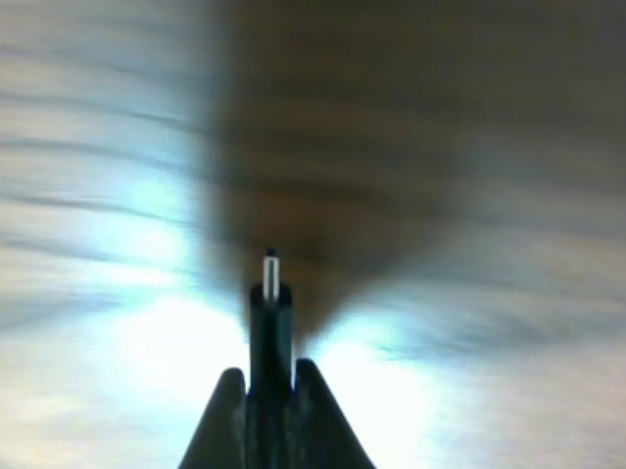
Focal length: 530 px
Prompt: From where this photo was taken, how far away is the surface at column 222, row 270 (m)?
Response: about 0.098 meters

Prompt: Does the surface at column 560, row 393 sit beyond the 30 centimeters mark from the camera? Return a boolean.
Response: false

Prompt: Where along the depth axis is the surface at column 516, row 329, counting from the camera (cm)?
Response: about 10.1 centimeters

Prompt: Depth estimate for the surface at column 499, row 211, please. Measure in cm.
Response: about 9.1 centimeters

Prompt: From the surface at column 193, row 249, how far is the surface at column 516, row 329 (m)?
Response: about 0.061 meters

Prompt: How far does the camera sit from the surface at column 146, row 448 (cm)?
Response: about 11.9 centimeters

